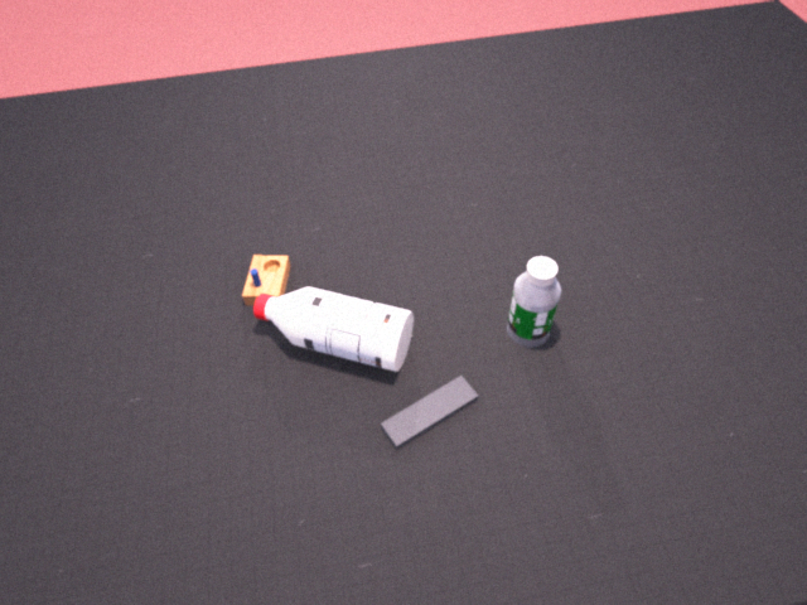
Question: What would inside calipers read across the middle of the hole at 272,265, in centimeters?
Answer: 2

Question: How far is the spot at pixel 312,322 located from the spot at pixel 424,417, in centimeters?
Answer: 16

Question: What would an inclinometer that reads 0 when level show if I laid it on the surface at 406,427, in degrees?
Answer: 0

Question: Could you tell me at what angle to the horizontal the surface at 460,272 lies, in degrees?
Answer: 0

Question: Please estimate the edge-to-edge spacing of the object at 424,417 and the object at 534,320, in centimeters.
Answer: 8

